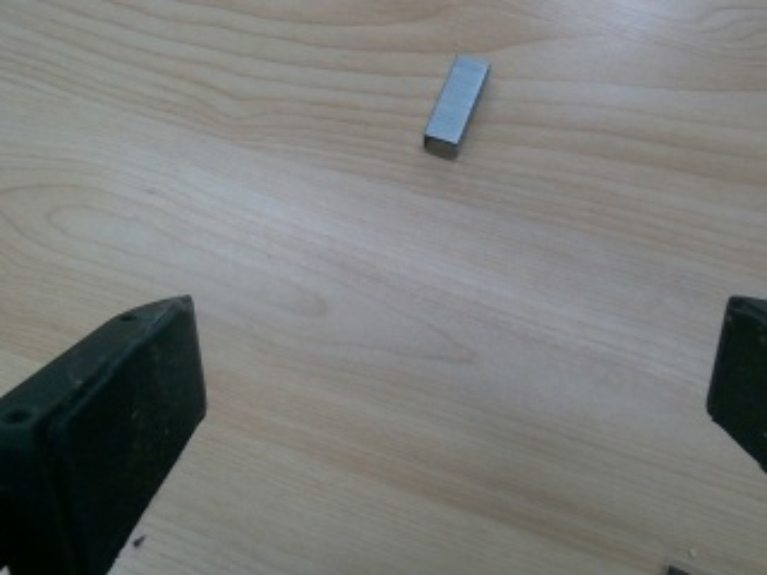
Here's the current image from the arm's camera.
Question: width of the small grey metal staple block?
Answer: 0.5 in

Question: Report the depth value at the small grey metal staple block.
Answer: 7.0 in

